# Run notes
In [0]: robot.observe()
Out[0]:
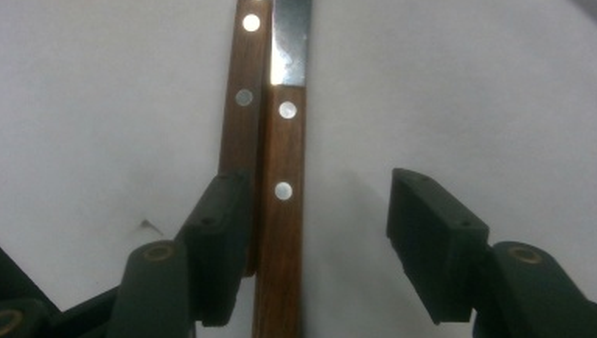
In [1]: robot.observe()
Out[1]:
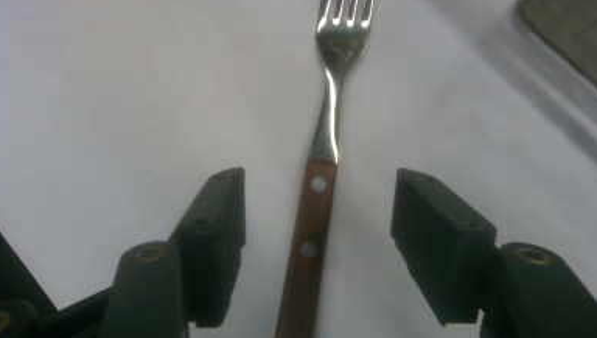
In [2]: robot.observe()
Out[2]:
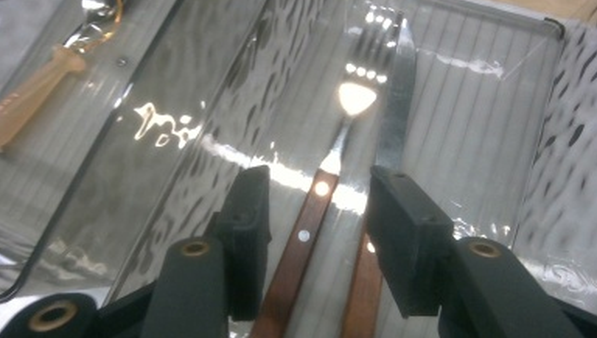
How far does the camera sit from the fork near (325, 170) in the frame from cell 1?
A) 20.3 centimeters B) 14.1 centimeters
B
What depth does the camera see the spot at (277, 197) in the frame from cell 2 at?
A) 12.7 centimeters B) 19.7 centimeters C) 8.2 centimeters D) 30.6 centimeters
B
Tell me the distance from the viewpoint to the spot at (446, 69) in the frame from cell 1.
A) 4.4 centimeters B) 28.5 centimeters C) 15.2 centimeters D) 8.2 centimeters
C
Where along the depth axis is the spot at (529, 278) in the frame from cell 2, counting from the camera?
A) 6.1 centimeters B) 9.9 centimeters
A
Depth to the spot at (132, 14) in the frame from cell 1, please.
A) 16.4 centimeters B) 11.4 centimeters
A
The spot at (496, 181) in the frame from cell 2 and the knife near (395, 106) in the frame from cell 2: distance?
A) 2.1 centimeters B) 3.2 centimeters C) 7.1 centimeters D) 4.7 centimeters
C
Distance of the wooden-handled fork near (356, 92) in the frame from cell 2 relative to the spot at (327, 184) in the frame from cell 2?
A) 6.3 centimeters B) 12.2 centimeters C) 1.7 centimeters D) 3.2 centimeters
A
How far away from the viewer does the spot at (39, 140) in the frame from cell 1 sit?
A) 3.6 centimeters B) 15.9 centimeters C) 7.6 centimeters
B
